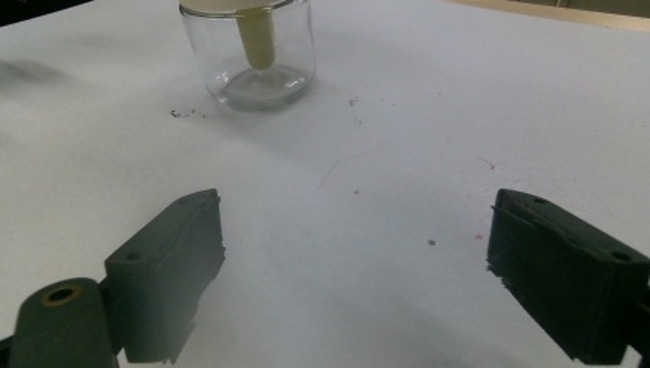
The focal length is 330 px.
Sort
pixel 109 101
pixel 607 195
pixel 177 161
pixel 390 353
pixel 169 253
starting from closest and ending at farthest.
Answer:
pixel 169 253, pixel 390 353, pixel 607 195, pixel 177 161, pixel 109 101

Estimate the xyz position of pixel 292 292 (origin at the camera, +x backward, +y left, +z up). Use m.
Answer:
(-0.141, 0.013, -0.045)

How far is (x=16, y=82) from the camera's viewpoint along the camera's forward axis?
0.299 meters

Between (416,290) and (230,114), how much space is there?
0.174 metres

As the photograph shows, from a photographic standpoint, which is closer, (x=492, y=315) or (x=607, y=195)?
(x=492, y=315)

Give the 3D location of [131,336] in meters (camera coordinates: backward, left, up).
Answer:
(-0.066, 0.038, -0.030)

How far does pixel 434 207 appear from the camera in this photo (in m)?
0.167

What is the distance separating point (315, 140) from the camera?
0.691 feet

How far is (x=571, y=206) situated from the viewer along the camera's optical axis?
161 millimetres

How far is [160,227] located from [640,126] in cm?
26.2

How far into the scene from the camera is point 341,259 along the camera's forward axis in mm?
150

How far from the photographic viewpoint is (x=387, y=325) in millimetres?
128

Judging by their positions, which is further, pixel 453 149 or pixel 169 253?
pixel 453 149

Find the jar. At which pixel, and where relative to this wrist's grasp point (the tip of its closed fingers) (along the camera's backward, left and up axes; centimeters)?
[250, 49], offset (-9.3, 5.4, 9.2)

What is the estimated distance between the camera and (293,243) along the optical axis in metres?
0.158

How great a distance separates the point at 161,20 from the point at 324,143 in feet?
1.012

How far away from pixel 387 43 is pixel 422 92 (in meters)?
0.088

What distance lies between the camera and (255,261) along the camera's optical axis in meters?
0.152
